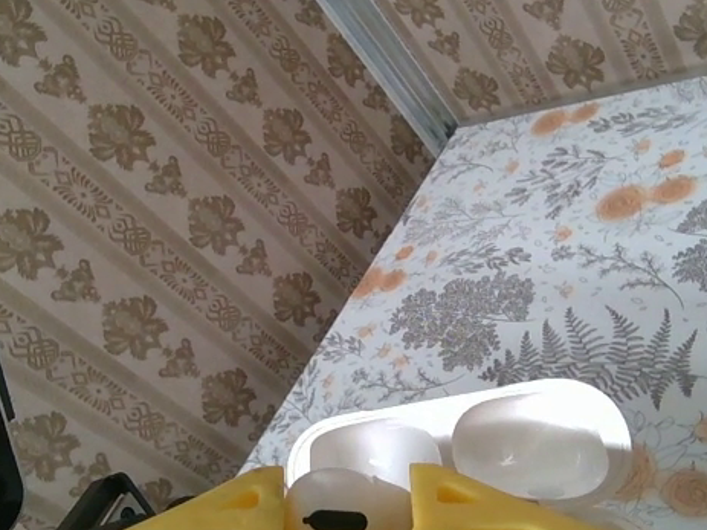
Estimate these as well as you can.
point [484, 5] vs point [556, 498] closest: Point [556, 498].
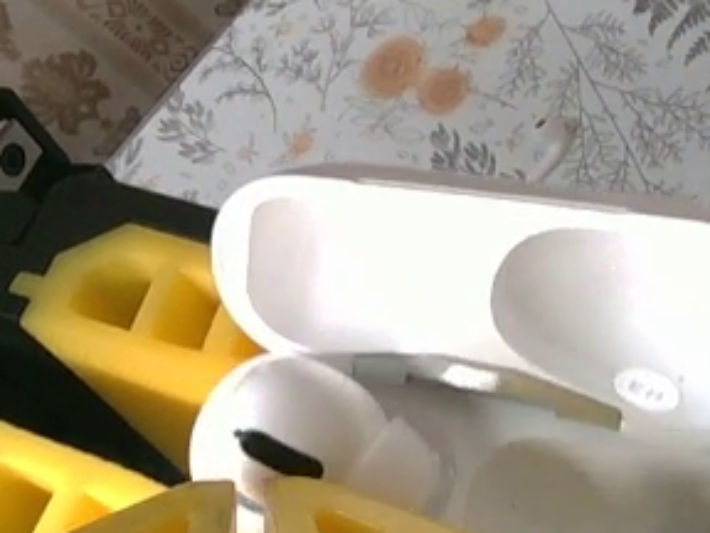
point [53, 531] vs point [122, 445] closest: Point [53, 531].
